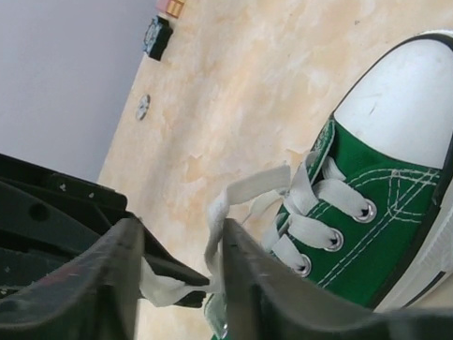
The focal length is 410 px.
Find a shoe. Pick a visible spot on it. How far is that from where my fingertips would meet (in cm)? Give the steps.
Where the fingertips would meet: pixel (179, 226), depth ≈ 14.9 cm
Shoe: pixel (392, 196), depth ≈ 15.5 cm
Forward = object depth − fingertip depth = 15.5 − 14.9 = 0.6 cm
Right of the fingertips ≈ 8.2 cm
Down from the fingertips ≈ -1.1 cm
Distance = √(forward² + right² + down²) = √(0.6² + 8.2² + (-1.1)²) = 8.3 cm
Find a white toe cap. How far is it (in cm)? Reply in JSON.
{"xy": [401, 104], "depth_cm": 16.2}
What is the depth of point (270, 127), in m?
0.308
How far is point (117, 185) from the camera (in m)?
0.609
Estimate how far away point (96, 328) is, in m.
0.072
